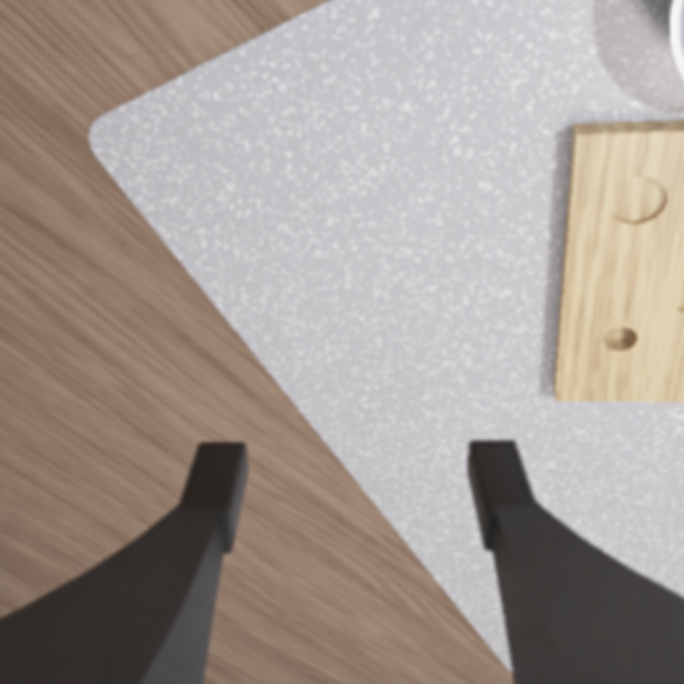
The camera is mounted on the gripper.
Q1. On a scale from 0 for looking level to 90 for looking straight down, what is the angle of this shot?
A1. 46 deg

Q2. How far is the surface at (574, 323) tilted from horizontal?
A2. 1 deg

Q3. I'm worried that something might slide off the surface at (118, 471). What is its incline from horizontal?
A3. 0 deg

